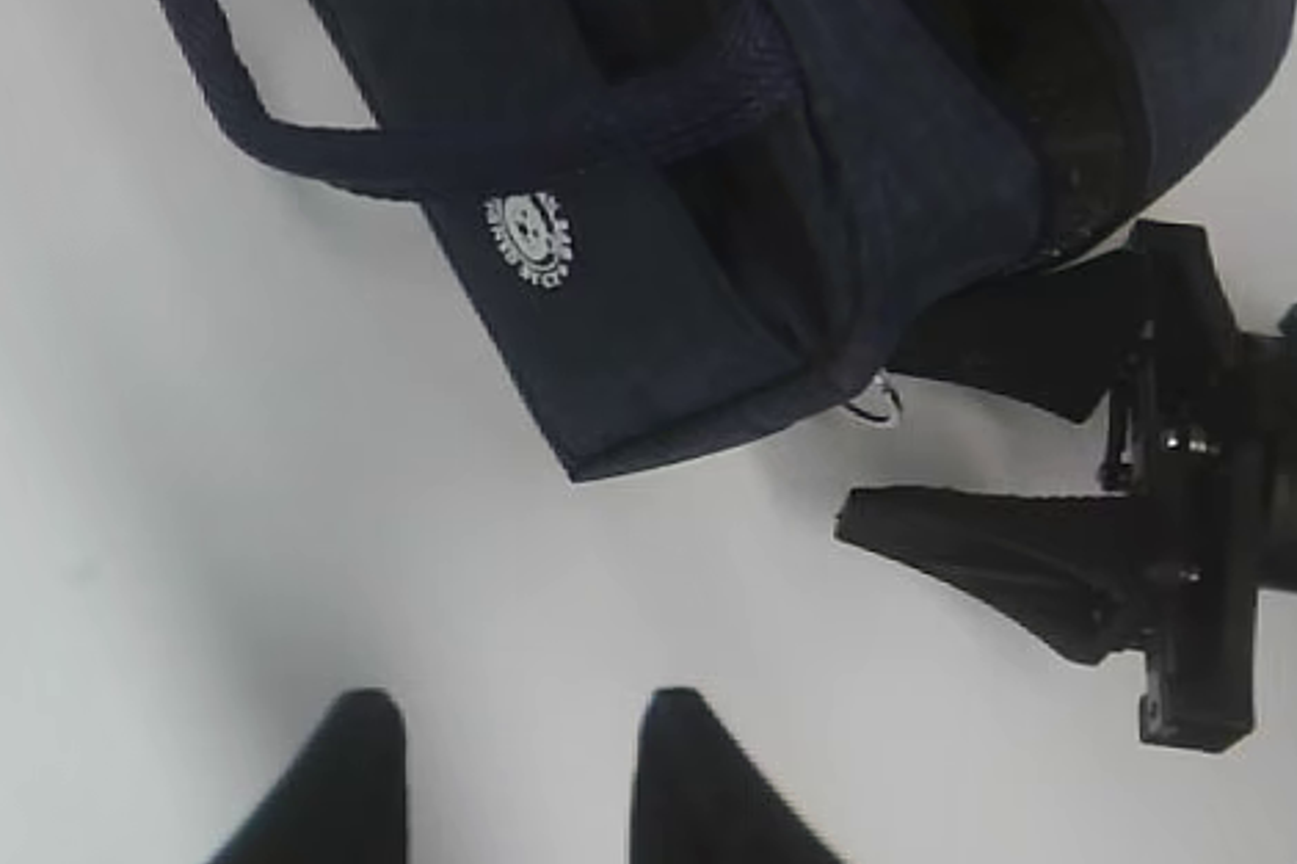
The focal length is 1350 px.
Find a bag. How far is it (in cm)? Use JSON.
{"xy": [732, 86], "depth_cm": 23.2}
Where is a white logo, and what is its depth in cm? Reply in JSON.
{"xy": [531, 227], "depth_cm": 34.7}
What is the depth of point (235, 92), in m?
0.272
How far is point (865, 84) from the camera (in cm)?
24.3
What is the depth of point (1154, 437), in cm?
29.9
